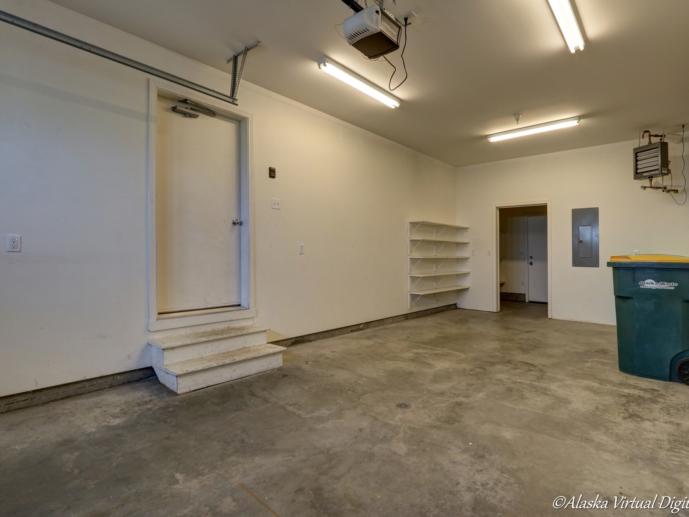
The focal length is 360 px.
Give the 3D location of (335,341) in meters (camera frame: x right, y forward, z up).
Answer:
(-0.11, 4.58, -1.05)

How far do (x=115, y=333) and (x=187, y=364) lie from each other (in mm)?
624

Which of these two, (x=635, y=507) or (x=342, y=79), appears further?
(x=342, y=79)

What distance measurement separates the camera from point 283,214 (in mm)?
4261

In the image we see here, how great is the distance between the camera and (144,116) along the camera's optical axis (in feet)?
10.6

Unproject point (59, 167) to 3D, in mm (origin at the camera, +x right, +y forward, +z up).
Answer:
(-2140, 2831, 683)

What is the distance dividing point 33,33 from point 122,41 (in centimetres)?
57

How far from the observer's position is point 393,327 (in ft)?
17.9

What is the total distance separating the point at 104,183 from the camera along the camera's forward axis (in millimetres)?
3023

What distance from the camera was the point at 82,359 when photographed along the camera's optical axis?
291 centimetres

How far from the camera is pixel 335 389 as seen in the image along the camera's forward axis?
9.61ft

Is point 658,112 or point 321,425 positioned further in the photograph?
point 658,112

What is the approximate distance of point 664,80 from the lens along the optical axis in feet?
11.7

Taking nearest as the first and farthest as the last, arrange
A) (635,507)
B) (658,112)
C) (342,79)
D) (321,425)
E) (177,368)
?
1. (635,507)
2. (321,425)
3. (177,368)
4. (342,79)
5. (658,112)

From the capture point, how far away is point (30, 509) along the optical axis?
1.61 metres

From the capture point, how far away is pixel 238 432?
224 cm

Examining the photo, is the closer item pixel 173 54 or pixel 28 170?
pixel 28 170

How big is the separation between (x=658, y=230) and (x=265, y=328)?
227 inches

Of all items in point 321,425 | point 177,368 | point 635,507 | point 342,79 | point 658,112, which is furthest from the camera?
point 658,112

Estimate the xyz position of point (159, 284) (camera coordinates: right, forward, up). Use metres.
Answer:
(-1.72, 3.46, -0.25)

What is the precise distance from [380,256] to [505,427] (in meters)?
3.56

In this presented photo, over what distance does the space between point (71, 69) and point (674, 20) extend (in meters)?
4.69

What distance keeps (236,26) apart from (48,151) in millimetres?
1723
